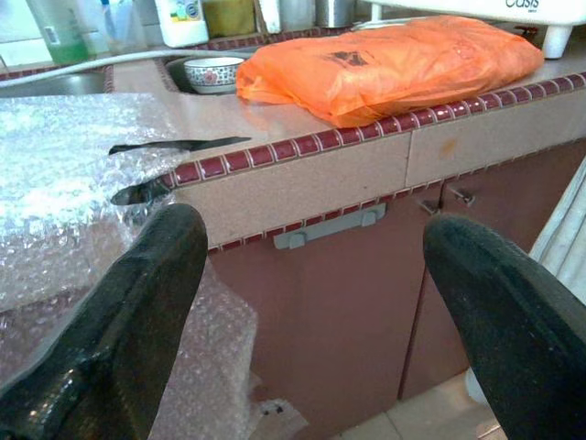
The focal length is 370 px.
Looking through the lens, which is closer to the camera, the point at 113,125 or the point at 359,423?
the point at 113,125

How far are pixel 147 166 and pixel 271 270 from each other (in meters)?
0.202

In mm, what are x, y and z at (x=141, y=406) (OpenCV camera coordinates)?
(-28, 34, 67)

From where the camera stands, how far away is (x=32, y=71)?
608 mm

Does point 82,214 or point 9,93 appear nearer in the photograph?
point 82,214

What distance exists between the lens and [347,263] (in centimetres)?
46.9

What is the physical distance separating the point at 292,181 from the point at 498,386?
0.244 m

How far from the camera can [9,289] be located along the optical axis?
248mm

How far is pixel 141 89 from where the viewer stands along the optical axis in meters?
0.457

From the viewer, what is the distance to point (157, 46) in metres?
0.669

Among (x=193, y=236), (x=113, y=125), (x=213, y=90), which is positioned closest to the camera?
(x=193, y=236)

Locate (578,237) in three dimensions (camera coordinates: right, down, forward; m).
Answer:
(0.368, 0.023, 0.472)

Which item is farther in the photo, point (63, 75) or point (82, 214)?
point (63, 75)

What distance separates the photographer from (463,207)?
1.626ft

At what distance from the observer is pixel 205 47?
0.662m

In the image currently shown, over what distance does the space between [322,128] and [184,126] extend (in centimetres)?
12.6

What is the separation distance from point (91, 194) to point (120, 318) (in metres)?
0.212

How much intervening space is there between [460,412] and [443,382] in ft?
0.217

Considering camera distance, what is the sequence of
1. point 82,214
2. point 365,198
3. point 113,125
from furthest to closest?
point 365,198 > point 113,125 > point 82,214

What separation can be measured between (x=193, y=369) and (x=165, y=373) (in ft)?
1.009

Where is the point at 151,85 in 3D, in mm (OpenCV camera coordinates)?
(-181, -171, 469)

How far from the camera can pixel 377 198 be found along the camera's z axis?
355 mm

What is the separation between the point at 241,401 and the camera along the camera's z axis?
43.1 cm
